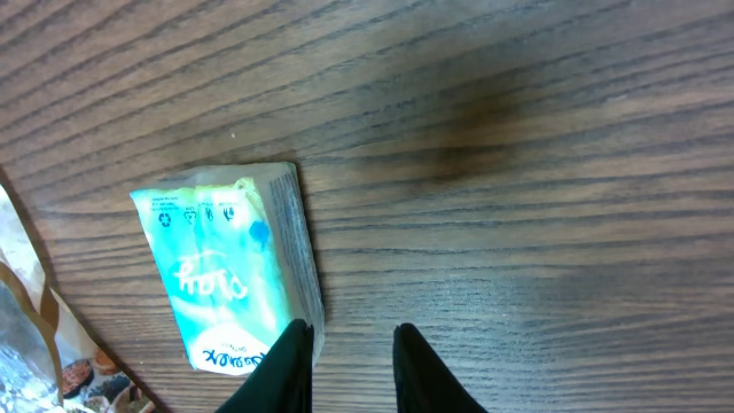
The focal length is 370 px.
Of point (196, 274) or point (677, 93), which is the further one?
point (196, 274)

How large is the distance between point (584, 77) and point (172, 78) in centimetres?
13.3

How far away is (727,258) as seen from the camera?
4.41 inches

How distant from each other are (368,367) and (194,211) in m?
0.096

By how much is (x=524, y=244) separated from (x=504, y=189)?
21 mm

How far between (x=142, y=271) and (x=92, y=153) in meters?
0.054

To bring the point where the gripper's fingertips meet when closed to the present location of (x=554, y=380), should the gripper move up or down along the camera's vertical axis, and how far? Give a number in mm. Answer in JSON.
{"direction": "down", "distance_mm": 31}

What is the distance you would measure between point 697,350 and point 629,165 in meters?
0.071

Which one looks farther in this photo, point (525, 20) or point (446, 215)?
point (446, 215)

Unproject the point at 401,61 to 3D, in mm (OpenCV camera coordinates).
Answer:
(12, -44, 113)

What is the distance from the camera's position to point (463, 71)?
0.361ft

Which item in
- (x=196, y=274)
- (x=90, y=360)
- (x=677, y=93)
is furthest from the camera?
(x=90, y=360)

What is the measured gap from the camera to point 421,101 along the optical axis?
0.116 meters

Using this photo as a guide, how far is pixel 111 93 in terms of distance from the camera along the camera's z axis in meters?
0.138

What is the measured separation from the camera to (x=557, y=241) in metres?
0.121

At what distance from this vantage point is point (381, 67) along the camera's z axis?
115 mm

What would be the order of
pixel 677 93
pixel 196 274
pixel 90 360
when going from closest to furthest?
pixel 677 93 < pixel 196 274 < pixel 90 360

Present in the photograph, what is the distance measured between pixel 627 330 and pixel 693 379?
0.093 ft

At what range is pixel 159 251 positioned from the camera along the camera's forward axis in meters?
0.124

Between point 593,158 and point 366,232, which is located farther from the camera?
point 366,232

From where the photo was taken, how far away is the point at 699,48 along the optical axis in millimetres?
96

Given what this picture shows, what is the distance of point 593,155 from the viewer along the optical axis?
0.362ft

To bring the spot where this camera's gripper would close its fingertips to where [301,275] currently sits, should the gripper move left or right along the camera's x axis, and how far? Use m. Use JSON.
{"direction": "left", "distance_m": 0.022}

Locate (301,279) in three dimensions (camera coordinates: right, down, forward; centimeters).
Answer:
(-2.2, 2.6, 13.0)

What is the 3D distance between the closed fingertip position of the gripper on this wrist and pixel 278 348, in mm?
26

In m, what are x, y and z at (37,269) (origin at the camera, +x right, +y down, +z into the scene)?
(-0.150, 0.030, 0.170)

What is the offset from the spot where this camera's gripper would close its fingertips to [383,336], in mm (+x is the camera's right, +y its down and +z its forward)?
(8, 18, 55)
